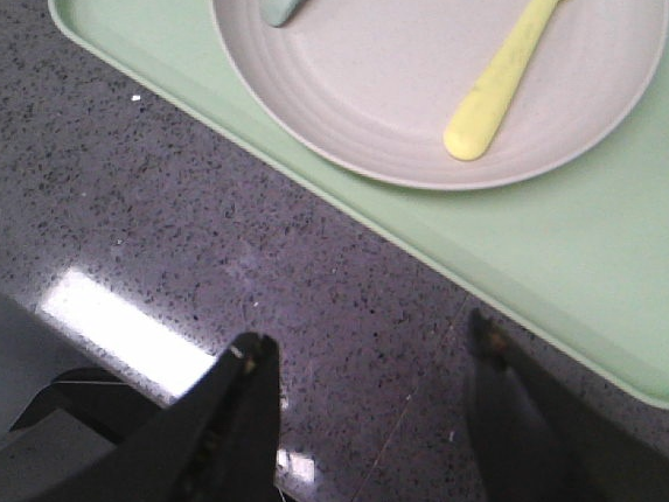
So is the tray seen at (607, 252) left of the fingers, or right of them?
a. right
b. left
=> a.
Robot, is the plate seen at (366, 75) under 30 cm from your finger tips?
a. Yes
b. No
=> a.
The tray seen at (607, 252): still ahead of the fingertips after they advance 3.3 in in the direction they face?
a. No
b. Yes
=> b.
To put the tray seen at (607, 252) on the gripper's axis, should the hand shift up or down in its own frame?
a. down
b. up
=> a.
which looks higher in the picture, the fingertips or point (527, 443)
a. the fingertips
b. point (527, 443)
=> a.
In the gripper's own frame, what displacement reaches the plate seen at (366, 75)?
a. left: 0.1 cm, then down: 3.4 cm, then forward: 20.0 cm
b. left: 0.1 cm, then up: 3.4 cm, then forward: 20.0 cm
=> b.
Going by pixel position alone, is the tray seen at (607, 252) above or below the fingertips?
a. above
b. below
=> a.
